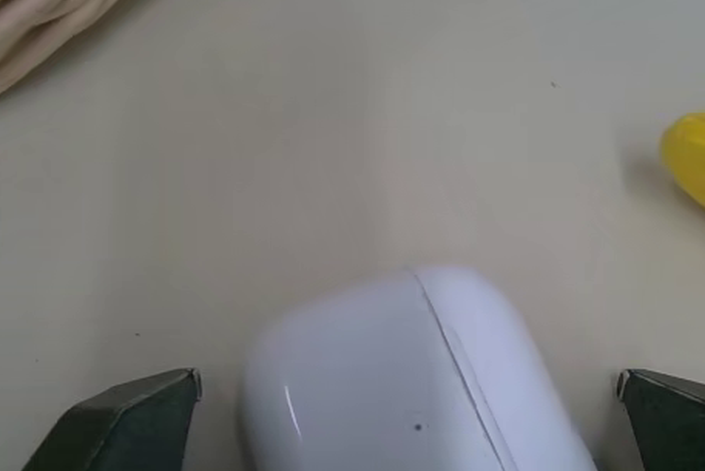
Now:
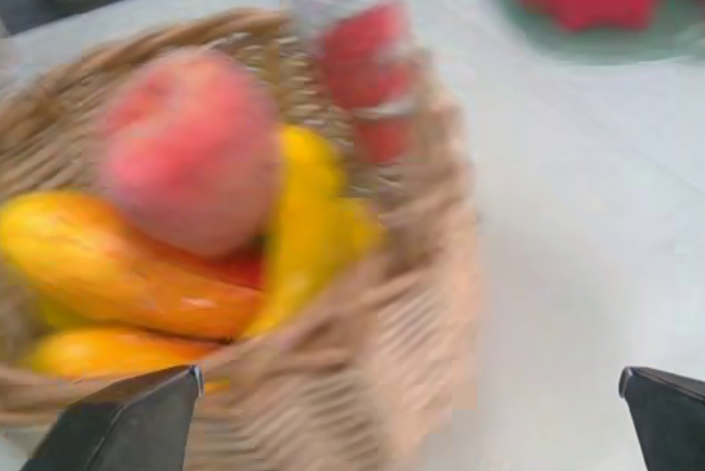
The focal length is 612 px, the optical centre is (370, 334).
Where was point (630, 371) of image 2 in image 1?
on the gripper
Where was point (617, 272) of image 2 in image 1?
out of view
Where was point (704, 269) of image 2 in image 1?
out of view
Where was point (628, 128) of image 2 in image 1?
out of view
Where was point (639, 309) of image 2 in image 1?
out of view
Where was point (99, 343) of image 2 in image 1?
out of view
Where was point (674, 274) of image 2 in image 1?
out of view
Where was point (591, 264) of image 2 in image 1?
out of view
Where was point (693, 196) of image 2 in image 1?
out of view
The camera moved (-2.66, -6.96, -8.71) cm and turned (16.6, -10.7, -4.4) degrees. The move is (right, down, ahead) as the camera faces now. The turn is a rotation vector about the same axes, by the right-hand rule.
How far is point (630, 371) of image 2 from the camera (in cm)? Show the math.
Match in image 1: it moves with the camera, so can't triangulate
Estimated depth ≈ 10.5 cm
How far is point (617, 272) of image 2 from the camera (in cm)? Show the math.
Match in image 1: out of view, so can't triangulate
Estimated depth ≈ 27.6 cm
